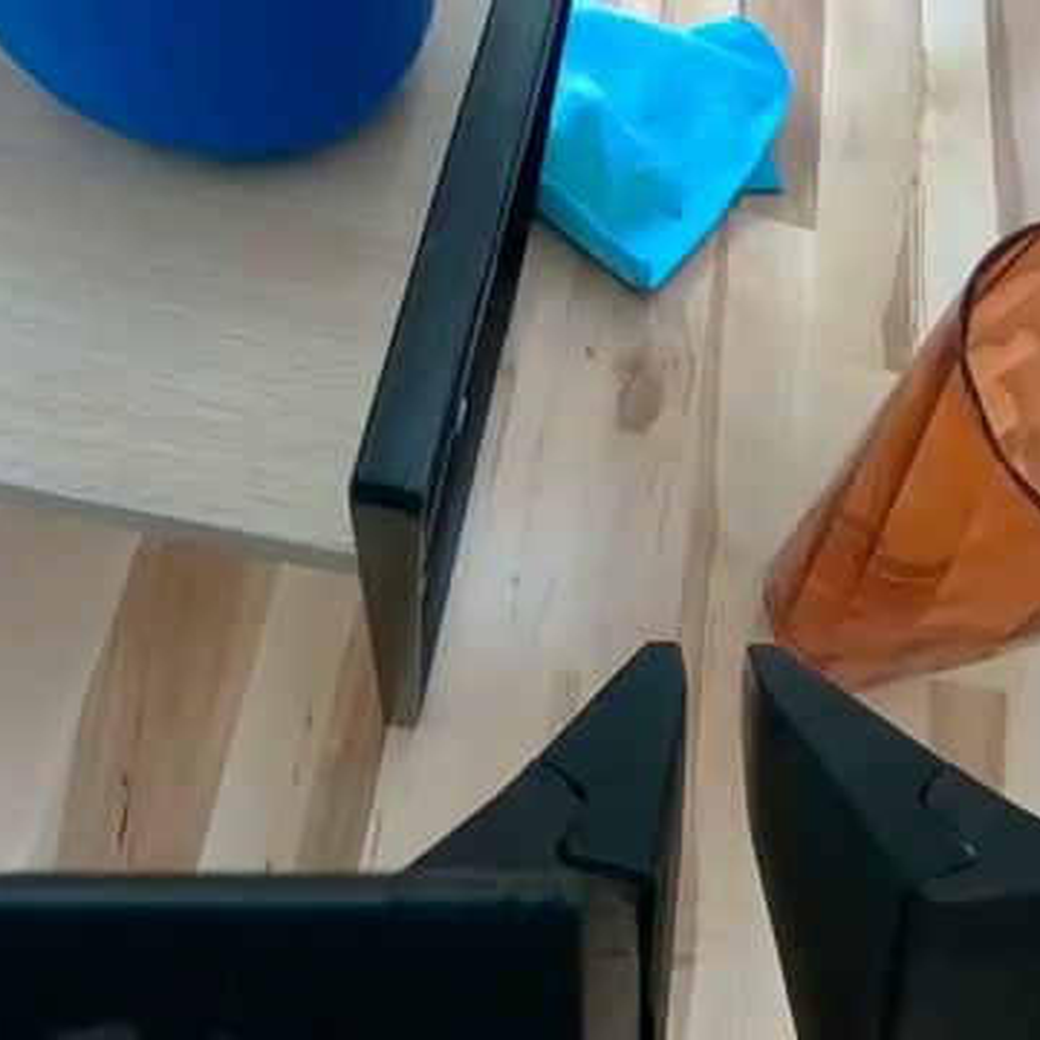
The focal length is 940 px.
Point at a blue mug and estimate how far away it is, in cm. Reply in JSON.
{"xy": [215, 76], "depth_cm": 15.9}
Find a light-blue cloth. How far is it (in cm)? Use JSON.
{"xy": [671, 105], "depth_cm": 39.7}
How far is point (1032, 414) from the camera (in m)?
0.26
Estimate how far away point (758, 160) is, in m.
0.40
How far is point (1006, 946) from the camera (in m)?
0.05
